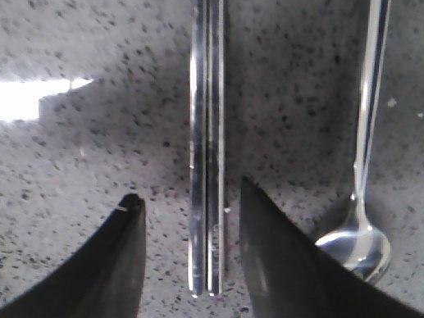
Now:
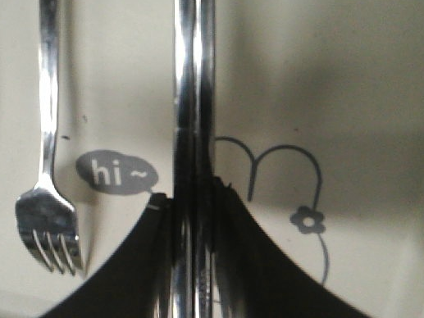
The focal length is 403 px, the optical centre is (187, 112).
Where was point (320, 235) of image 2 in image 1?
out of view
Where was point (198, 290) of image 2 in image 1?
moved
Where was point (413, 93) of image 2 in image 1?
out of view
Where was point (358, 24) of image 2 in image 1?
out of view
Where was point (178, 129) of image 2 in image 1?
moved
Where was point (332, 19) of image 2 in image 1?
out of view
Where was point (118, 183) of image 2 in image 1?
out of view
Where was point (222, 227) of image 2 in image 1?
on the gripper
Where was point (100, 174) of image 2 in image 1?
out of view
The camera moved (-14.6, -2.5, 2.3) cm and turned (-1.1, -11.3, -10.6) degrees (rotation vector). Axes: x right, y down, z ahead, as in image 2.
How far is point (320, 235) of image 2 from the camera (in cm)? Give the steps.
In image 1: out of view, so can't triangulate
Estimated depth ≈ 14.4 cm
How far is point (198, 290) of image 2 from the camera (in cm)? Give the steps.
In image 1: it moved, so can't triangulate
Estimated depth ≈ 10.5 cm
